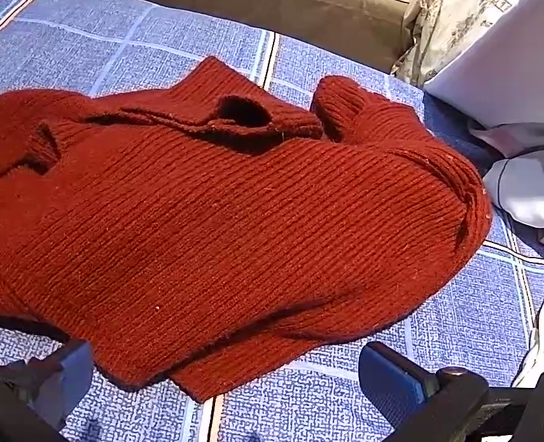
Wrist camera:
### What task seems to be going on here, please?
The gripper seems to be about to handle the piece of clothing, perhaps to fold it or pick it up.

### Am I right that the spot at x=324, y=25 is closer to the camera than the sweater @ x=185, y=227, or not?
No

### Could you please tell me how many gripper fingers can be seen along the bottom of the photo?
Two gripper fingers can be seen.

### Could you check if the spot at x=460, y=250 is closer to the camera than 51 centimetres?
Yes

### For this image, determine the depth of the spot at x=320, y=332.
29.8 centimetres

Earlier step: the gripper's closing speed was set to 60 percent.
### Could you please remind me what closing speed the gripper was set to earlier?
The gripper's closing speed was set to 60 percent.

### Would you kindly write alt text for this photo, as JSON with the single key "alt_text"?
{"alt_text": "A rust-red ribbed knit garment lying on blue checked fabric, with a gripper's two fingers at the bottom edge."}

